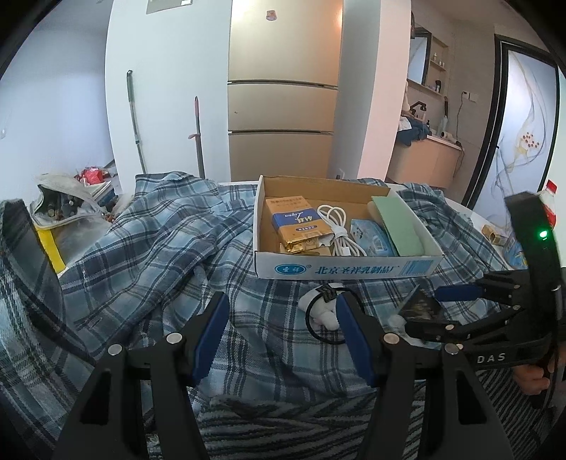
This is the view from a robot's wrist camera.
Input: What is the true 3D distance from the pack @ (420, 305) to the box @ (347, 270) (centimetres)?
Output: around 9.1 centimetres
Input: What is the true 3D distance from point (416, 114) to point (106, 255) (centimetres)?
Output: around 209.3 centimetres
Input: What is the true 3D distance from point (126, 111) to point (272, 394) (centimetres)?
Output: around 171.1 centimetres
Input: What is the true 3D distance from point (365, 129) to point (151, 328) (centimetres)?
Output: around 133.2 centimetres
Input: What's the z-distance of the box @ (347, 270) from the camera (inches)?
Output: around 8.8 inches
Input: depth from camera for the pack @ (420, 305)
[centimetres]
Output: around 18.6 centimetres
